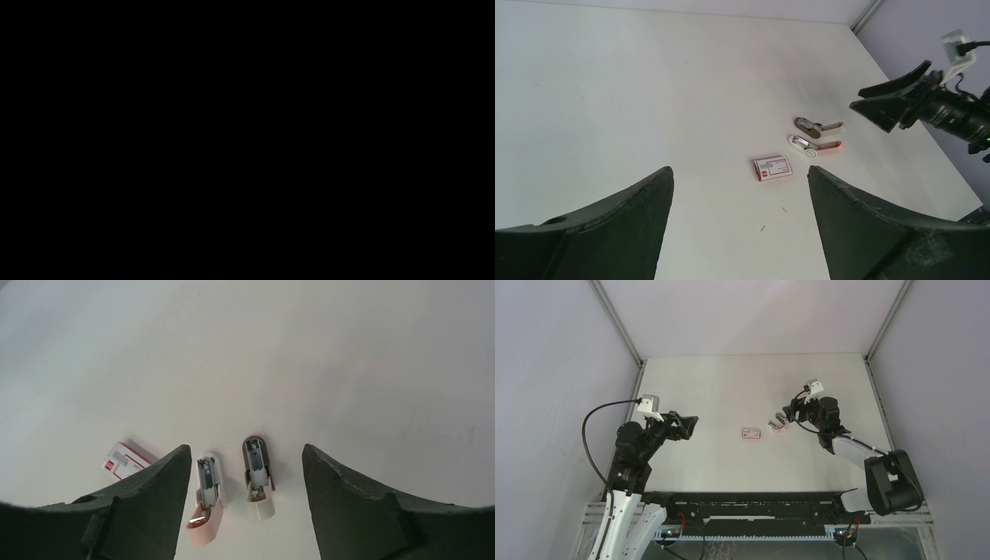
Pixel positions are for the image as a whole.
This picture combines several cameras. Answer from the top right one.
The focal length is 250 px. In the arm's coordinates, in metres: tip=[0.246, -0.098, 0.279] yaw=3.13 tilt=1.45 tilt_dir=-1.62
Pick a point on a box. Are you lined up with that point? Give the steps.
Box: pixel (772, 168)
Where the gripper would land if it went straight down: (684, 247)
Offset right in the picture: about 0.145 m
Offset up in the picture: about 0.145 m
Picture right, in the arm's axes = (cos(yaw), sin(yaw)) = (cos(3.13), sin(3.13)) = (-1.000, 0.012)
Picture up, in the arm's axes = (-sin(yaw), cos(yaw)) = (-0.012, -1.000)
Move = offset right * picture right + offset up * picture up = 0.145 * (-1.000, 0.012) + 0.145 * (-0.012, -1.000) = (-0.147, -0.143) m
Target = tip + move = (0.246, -0.098) + (-0.147, -0.143) = (0.099, -0.241) m
Distance to move = sqrt((-0.147)^2 + (-0.143)^2) = 0.205 m
Lined up (within 0.02 m)? 0.205 >= 0.02, so no
